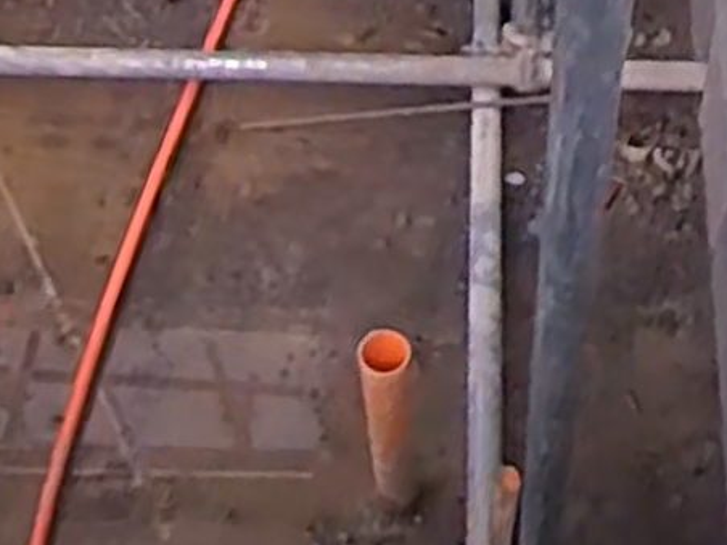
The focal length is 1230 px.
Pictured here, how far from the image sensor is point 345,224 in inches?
75.86

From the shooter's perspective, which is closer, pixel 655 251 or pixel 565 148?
pixel 565 148

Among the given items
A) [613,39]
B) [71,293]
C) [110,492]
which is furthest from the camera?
[71,293]

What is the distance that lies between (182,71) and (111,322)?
0.435 meters

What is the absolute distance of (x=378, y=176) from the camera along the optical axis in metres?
1.964

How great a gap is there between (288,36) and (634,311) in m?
0.788

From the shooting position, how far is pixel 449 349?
1.764 meters

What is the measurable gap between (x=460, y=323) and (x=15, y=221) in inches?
29.59

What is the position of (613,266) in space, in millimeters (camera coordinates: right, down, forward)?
(388, -10, 1879)

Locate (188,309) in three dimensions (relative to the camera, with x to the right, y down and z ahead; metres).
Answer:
(-0.258, 0.055, 1.856)

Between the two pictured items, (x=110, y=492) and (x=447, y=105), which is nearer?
(x=110, y=492)

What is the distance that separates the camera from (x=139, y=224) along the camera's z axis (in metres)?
1.900

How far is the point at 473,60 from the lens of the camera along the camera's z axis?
1961 mm

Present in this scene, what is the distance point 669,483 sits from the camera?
5.492 ft

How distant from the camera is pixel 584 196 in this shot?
87.8 cm

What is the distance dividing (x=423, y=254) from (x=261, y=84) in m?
0.396

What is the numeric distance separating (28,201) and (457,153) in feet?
2.291

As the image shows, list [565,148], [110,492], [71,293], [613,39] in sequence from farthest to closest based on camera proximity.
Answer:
[71,293]
[110,492]
[565,148]
[613,39]

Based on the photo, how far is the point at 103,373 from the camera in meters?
1.805

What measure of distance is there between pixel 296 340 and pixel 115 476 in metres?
0.313

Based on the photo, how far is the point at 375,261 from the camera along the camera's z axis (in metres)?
1.885

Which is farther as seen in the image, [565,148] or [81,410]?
[81,410]

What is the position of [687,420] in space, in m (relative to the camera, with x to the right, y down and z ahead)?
(0.465, 0.212, 1.728)
